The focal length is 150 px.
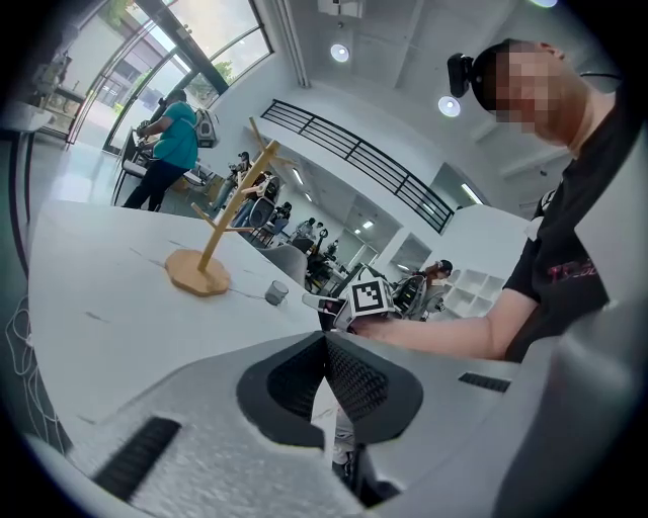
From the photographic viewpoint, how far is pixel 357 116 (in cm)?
313.9

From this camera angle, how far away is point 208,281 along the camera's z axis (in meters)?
0.292

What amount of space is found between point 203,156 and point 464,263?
19.485ft

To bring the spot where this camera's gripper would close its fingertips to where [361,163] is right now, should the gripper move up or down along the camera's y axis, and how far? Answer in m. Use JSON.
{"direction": "up", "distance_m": 2.357}

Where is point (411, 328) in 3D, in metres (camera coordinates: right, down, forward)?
(0.164, 0.135, 0.248)

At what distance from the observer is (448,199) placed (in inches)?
123.92

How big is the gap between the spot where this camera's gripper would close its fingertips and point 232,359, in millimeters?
73

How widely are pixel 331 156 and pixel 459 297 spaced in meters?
3.965

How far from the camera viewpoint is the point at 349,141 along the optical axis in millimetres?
3292

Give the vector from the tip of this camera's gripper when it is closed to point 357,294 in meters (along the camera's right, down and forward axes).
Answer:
(0.055, 0.018, 0.165)

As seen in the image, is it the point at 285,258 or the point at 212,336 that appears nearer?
the point at 212,336

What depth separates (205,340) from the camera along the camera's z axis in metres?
0.191

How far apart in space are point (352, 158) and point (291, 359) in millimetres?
4284

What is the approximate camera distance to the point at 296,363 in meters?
0.073

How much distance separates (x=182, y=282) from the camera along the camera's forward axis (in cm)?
23.2

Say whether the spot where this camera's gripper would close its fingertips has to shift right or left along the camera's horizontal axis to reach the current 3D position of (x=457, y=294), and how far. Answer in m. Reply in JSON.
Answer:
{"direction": "right", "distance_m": 1.902}

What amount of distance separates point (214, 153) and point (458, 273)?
5.889 metres

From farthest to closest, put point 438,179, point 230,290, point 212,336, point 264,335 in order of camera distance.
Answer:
point 438,179 → point 230,290 → point 264,335 → point 212,336

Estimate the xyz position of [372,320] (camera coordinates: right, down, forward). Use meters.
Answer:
(0.089, 0.118, 0.264)

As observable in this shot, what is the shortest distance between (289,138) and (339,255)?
3712 mm

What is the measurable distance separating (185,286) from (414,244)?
166.58 inches

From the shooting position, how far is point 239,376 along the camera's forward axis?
1.96 inches

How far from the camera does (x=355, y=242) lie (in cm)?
468.7

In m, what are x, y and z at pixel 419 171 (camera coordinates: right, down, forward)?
(2.387, -2.126, 3.158)

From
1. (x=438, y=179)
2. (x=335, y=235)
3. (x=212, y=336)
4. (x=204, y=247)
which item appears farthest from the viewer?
(x=335, y=235)

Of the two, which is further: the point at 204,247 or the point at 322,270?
the point at 322,270

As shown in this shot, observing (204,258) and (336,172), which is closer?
(204,258)
